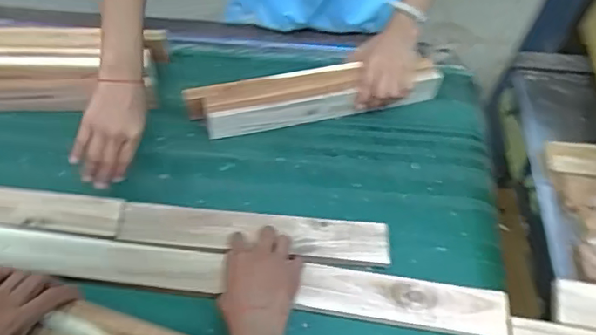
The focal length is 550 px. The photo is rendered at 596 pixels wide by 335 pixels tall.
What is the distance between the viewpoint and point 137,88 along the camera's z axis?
699 mm

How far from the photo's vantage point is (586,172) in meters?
0.788

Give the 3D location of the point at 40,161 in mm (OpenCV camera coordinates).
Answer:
(-380, -8, 816)

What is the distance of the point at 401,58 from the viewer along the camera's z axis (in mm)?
856

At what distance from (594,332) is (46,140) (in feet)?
2.597

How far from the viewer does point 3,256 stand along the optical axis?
722mm

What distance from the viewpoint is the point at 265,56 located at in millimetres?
938

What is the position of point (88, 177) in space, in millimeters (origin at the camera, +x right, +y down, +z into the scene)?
(-276, 13, 727)

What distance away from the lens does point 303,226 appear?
2.451 ft

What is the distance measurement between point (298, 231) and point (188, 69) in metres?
0.353

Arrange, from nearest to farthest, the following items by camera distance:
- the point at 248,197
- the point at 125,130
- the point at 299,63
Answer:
1. the point at 125,130
2. the point at 248,197
3. the point at 299,63

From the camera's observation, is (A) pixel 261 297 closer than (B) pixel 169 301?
Yes

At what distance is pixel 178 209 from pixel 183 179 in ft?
0.189

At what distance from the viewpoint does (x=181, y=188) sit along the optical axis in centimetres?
79.3

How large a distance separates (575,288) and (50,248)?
68.0cm

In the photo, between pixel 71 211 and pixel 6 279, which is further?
pixel 71 211

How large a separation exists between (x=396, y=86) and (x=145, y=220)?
0.410 meters

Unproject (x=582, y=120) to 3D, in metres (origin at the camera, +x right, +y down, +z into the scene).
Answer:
(0.449, -0.074, 0.872)

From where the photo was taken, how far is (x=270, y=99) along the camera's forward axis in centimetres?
81.9

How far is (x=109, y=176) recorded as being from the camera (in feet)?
2.372

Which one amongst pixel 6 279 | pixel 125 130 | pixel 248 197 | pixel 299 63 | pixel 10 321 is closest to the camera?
pixel 10 321

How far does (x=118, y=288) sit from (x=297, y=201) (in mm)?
269
